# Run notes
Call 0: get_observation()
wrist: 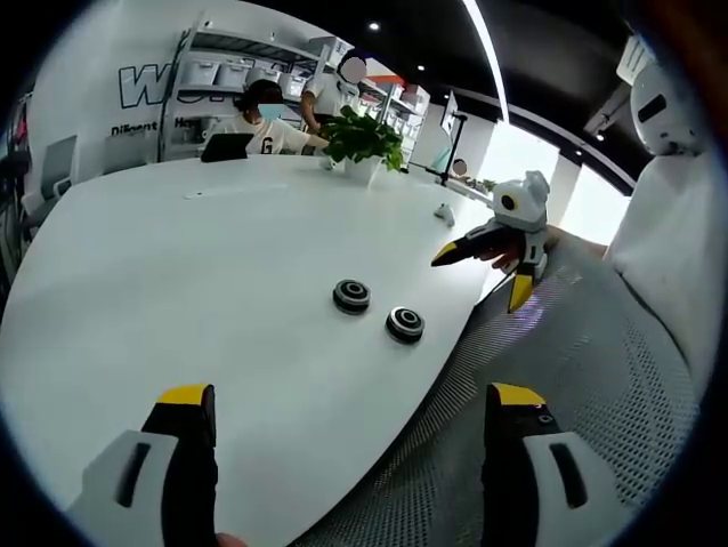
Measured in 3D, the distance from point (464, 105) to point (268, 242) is 6.15 m.
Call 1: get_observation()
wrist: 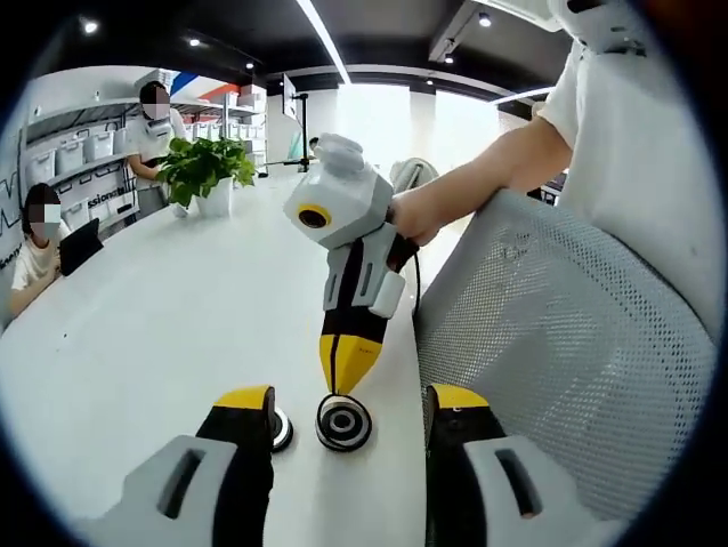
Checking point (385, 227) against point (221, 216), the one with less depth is point (385, 227).
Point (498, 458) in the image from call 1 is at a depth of 0.05 m.
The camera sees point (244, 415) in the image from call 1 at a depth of 0.07 m.
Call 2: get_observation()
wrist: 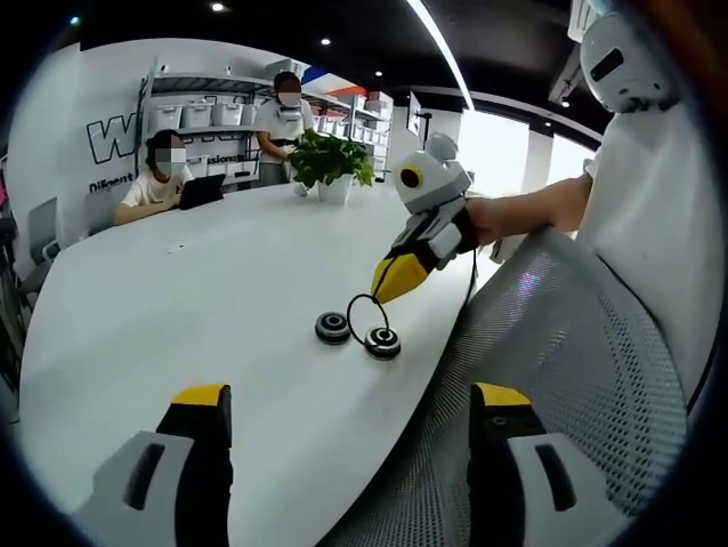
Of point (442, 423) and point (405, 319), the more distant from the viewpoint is point (405, 319).
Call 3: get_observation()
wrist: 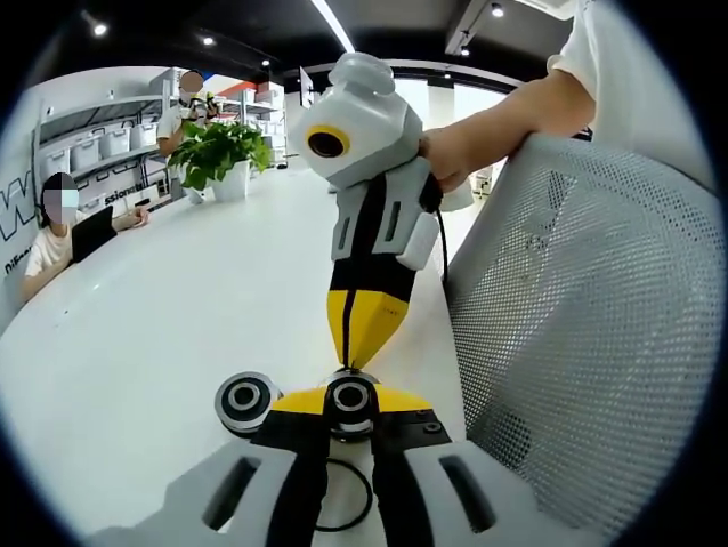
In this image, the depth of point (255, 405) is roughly 0.11 m.
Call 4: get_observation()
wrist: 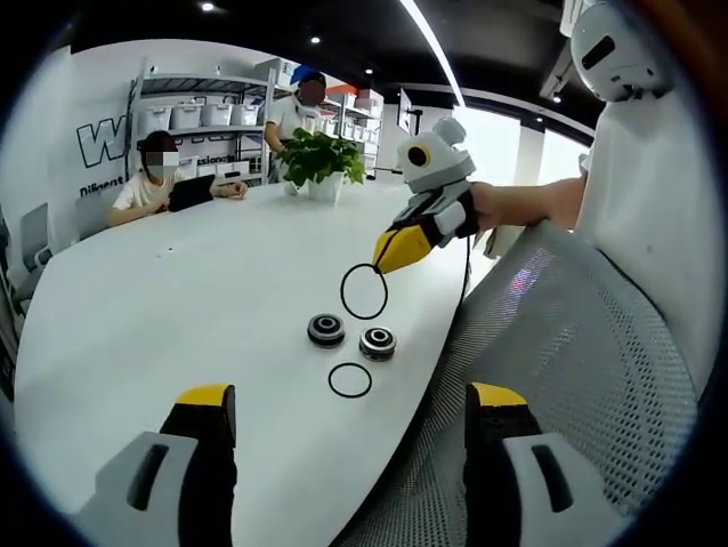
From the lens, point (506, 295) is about 0.27 m away.
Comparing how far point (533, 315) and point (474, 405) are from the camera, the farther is point (533, 315).
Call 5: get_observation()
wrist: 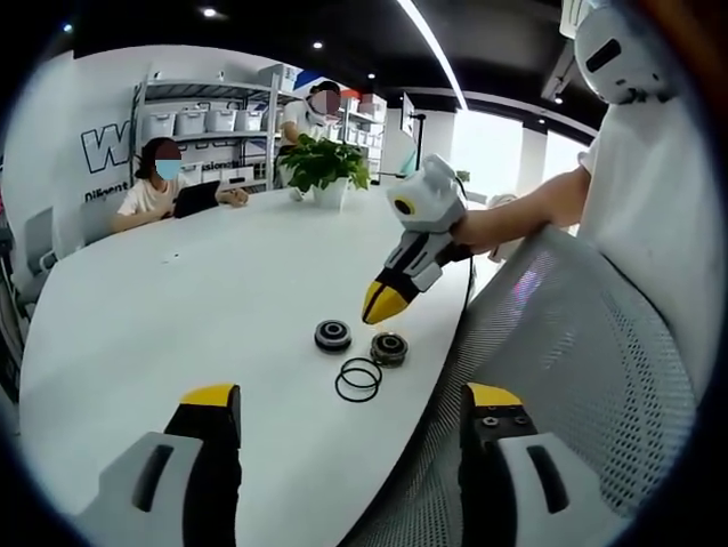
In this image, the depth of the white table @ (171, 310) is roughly 0.29 m.
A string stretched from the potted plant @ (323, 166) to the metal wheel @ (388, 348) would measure 0.79 m.
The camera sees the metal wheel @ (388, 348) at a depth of 0.26 m.
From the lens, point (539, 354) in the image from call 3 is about 0.12 m away.
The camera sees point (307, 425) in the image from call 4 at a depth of 0.18 m.
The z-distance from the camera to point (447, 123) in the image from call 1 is 4.62 m.
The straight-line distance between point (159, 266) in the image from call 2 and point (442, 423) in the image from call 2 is 0.56 m.
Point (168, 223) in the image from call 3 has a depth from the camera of 0.55 m.
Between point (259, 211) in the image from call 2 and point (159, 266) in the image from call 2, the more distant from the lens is point (259, 211) in the image from call 2.
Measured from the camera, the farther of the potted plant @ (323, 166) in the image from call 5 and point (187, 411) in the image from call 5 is the potted plant @ (323, 166) in the image from call 5.
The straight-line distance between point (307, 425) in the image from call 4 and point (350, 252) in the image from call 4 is 0.38 m.
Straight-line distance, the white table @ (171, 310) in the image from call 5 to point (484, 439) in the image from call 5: 0.41 m.
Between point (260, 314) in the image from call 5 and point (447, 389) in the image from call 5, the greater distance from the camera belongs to point (260, 314) in the image from call 5.
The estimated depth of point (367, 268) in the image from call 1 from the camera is 0.18 m.
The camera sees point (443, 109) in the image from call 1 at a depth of 4.47 m.
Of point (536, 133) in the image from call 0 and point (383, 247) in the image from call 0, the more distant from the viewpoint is point (536, 133) in the image from call 0.
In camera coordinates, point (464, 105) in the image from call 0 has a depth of 4.34 m.
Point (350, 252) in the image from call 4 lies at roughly 0.51 m from the camera.
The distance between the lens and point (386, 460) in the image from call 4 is 0.15 m.
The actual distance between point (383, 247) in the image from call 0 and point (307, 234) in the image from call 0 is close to 0.14 m.
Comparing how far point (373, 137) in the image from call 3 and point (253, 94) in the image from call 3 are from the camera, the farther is point (253, 94) in the image from call 3.
